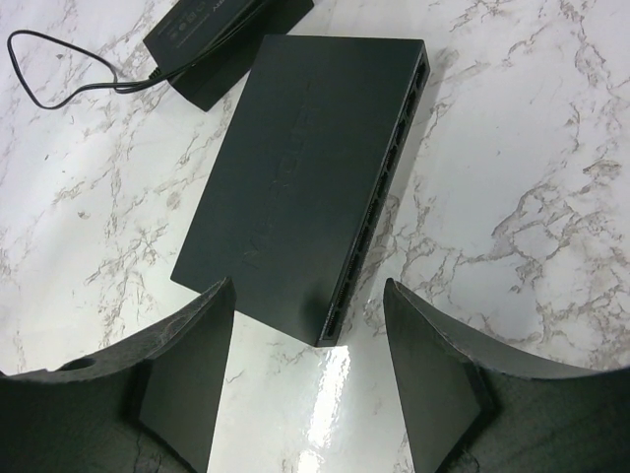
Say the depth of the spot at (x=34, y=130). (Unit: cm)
37.0
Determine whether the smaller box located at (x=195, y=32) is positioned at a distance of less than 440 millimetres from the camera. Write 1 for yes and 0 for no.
1
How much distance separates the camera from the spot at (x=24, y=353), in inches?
11.8
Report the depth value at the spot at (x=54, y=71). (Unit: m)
0.380
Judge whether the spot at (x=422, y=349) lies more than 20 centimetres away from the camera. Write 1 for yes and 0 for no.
0
